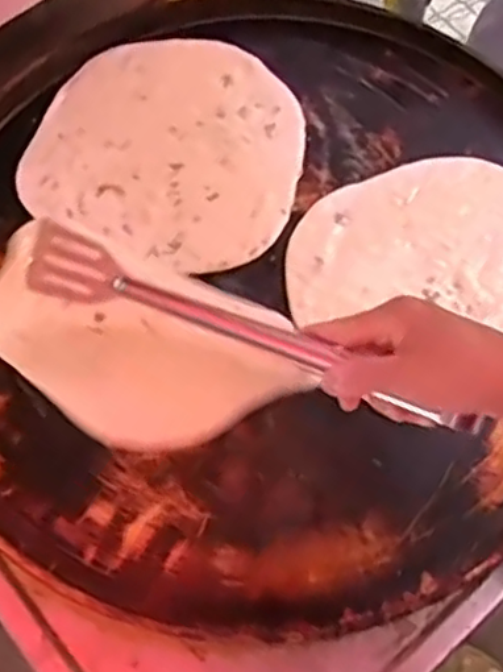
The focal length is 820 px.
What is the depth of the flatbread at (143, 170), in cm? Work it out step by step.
Edge pixels: (18, 161), (304, 159)
Physical size ≈ 25.6 cm
Size in the image = √((304 − 18)² + (161 − 159)²) = 286 px
Depth = focal length × physical size ÷ size in the image = 820 × 25.6 ÷ 286 = 73.4 cm
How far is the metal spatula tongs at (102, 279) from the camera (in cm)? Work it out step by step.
Edge pixels: (34, 238), (474, 431)
Physical size ≈ 29.3 cm
Size in the image = √((474 − 34)² + (431 − 238)²) = 480 px
Depth = focal length × physical size ÷ size in the image = 820 × 29.3 ÷ 480 = 50.1 cm
